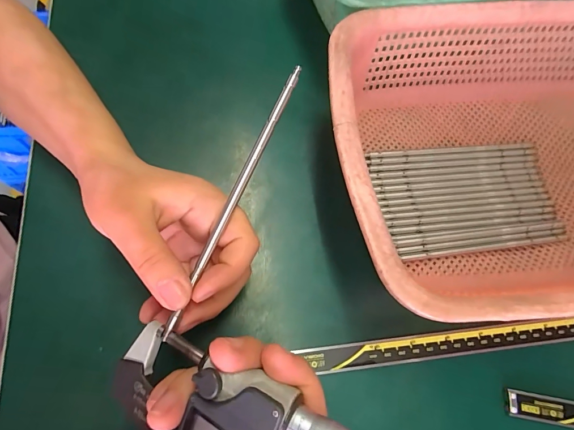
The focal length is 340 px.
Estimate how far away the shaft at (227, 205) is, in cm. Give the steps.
Endpoints: (300, 66), (164, 340)
Real size ≈ 16.5 cm
Size in pixels = √((300 - 164)² + (340 - 66)²) = 306 px
Depth = focal length × real size / size in pixels = 340 × 16.5 / 306 = 18.3 cm
